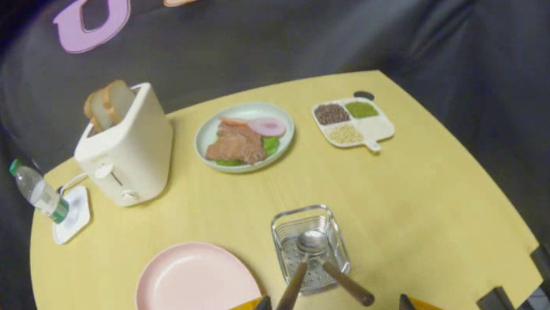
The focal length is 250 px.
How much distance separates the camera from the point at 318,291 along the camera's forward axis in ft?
0.93

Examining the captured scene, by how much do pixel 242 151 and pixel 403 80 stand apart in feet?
2.17

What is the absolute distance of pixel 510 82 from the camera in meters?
0.49

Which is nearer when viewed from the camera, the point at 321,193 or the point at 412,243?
the point at 412,243

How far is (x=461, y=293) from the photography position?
0.23 m

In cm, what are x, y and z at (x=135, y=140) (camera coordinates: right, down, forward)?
(-22.0, -3.7, 35.3)

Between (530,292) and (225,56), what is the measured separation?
90.8 cm

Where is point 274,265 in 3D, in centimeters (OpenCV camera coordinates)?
(-0.7, 17.4, 32.5)

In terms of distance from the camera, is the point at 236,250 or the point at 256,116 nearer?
the point at 236,250

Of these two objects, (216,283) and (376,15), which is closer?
(216,283)

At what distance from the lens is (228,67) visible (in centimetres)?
67.6

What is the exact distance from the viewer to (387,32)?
0.63 metres

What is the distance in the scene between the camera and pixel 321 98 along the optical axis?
617 mm

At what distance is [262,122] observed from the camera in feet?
1.74

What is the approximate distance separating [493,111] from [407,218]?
1.986 feet

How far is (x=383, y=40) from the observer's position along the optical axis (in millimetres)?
650

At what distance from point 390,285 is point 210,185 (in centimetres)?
34.8

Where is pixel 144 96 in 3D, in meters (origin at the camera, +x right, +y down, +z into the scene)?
(-0.243, -0.132, 0.408)

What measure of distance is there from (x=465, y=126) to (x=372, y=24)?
0.54 meters

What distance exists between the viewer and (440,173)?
0.42 meters

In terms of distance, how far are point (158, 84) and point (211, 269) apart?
0.58 meters
